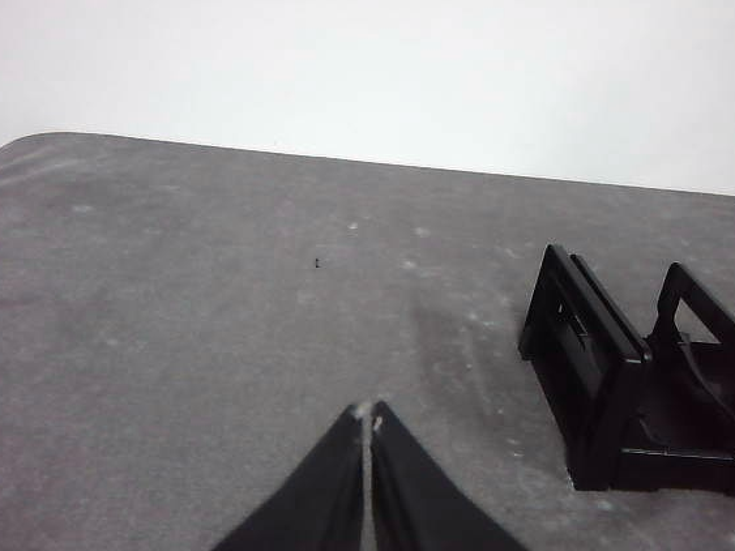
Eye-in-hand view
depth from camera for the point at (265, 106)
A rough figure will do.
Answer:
703 mm
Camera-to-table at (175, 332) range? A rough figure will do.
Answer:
375 mm
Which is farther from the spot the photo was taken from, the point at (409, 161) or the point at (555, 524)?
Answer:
the point at (409, 161)
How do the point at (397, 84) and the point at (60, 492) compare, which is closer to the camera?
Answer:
the point at (60, 492)
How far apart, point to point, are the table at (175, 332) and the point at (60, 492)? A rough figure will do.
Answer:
129 mm
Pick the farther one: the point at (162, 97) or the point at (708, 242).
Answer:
the point at (162, 97)
